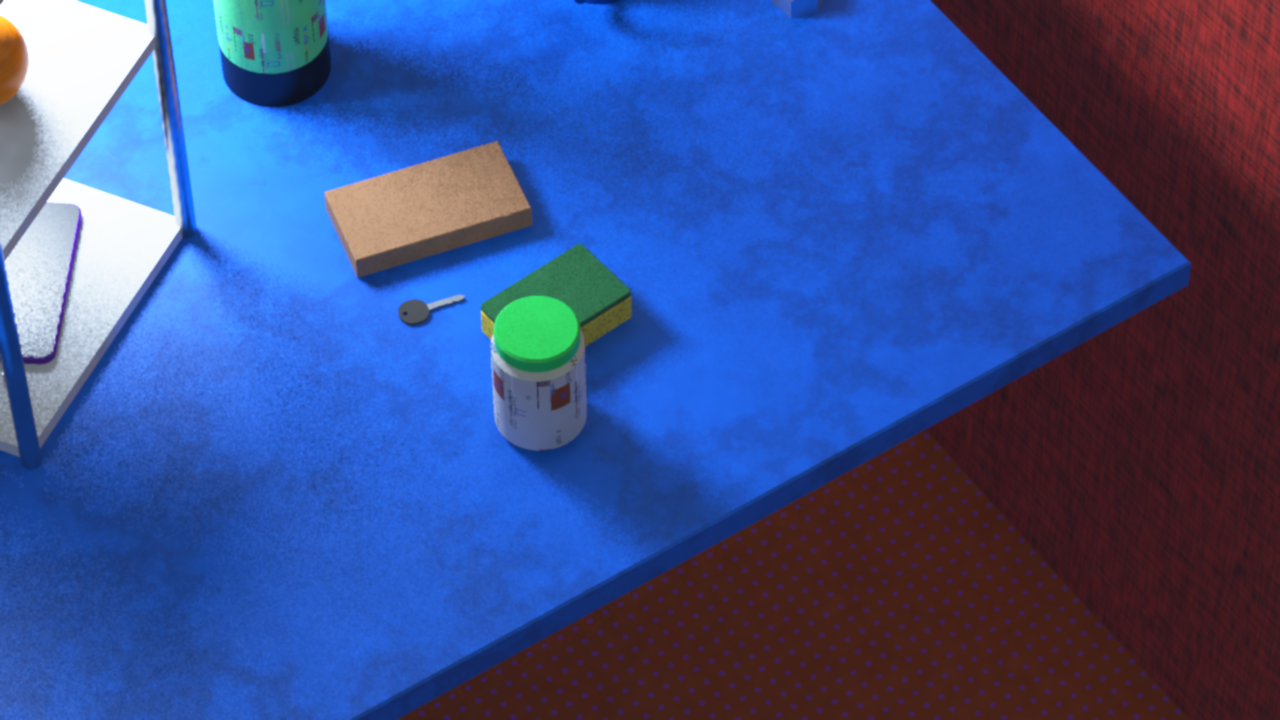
- Is the gap between the camera and pixel (533, 363) smaller than 500 centimetres? Reply YES or NO.
- YES
- Is the gap between the camera and the key @ (422, 309) smaller than 500 centimetres? Reply YES or NO.
- YES
- Is the gap between the camera and pixel (70, 371) smaller than 180 centimetres? Reply YES or NO.
- NO
- Is the gap between the camera and pixel (576, 339) smaller than 600 centimetres? Reply YES or NO.
- YES
- Is the gap between the camera and the box @ (427, 209) smaller than 200 centimetres? Reply YES or NO.
- NO
